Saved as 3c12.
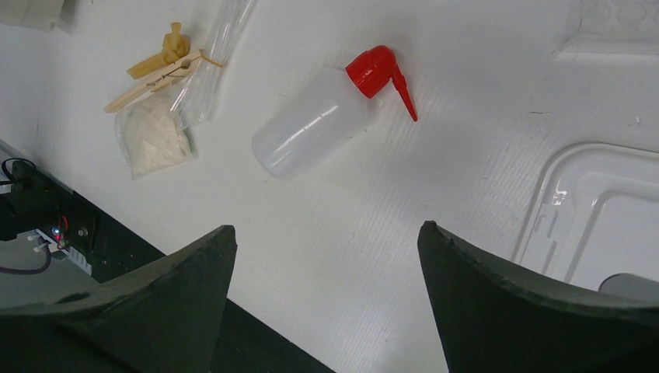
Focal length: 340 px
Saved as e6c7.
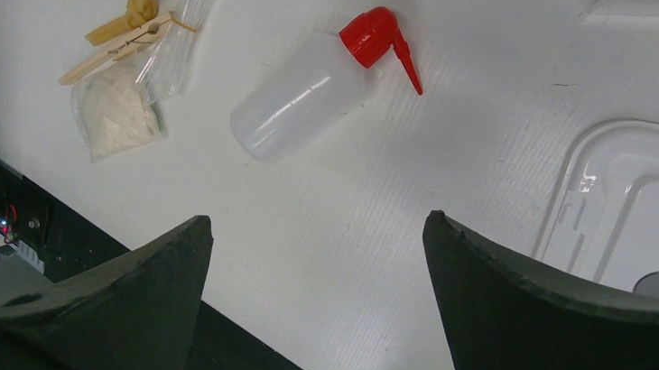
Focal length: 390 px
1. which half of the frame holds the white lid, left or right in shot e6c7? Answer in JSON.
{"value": "right"}
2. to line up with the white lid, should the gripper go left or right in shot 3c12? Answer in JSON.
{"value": "right"}
